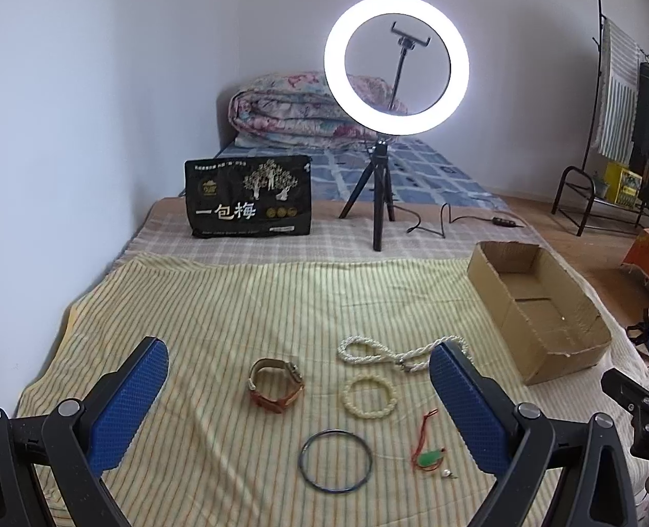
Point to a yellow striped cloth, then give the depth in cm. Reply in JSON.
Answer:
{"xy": [244, 308], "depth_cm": 42.0}

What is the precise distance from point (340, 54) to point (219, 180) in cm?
30.9

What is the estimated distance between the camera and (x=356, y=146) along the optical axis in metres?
1.266

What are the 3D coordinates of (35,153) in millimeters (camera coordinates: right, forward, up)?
(-360, 253, 137)

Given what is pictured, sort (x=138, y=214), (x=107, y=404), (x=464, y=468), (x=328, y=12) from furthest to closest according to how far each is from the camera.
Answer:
1. (x=328, y=12)
2. (x=138, y=214)
3. (x=464, y=468)
4. (x=107, y=404)

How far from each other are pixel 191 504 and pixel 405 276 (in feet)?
1.442

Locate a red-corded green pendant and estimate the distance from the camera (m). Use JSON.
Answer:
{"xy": [429, 458], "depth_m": 0.257}

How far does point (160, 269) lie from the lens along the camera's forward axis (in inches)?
18.28

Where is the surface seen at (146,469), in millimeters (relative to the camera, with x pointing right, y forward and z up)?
(-162, 216, -199)

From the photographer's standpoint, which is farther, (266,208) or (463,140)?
(463,140)

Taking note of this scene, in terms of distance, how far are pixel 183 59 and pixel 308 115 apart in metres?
0.592

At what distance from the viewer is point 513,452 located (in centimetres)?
5.8

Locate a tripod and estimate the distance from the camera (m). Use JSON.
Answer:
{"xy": [383, 195], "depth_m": 0.576}

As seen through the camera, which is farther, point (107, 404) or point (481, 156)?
point (481, 156)

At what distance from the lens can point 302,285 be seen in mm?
472

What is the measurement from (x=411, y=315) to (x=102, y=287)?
46.4 centimetres

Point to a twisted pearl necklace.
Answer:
(398, 357)

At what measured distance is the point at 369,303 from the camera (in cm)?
44.8

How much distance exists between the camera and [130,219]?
0.538 m

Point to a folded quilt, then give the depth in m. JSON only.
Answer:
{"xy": [290, 105], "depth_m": 1.141}

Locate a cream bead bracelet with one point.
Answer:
(371, 393)

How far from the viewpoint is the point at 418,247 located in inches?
23.43

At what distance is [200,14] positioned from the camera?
735 mm
